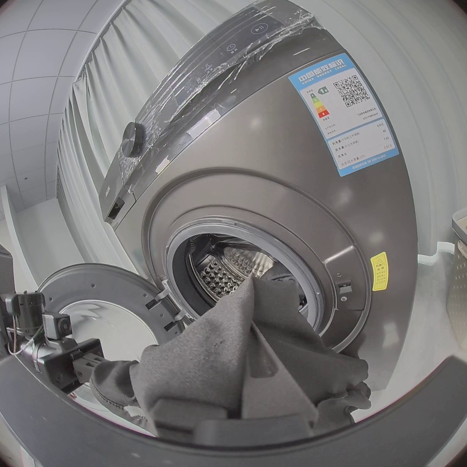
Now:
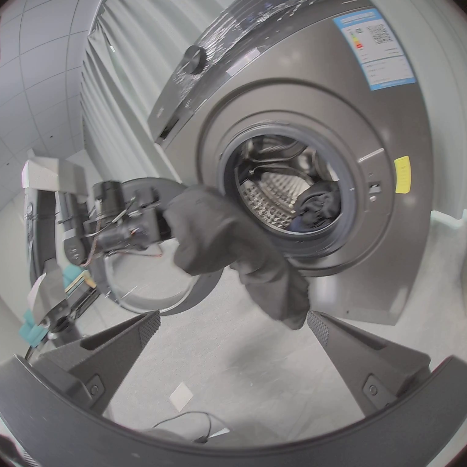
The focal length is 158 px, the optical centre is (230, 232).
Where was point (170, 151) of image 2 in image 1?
[119, 233]
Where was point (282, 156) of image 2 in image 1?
hidden
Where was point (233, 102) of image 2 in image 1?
[174, 193]
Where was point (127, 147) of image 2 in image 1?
[93, 207]
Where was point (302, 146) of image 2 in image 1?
hidden
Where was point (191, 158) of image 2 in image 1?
[139, 245]
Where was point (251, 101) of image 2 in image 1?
[192, 193]
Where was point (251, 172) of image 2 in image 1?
[212, 246]
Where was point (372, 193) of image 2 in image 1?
[343, 293]
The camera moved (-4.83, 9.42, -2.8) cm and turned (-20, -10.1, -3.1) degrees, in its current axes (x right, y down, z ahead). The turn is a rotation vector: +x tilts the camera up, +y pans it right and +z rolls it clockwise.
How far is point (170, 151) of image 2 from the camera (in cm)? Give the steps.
Same point in image 1: (119, 233)
Lens distortion: too large to triangulate
Depth ~ 43.7 cm
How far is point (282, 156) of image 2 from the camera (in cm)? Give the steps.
Same point in image 1: hidden, so can't triangulate
Depth ~ 53.5 cm
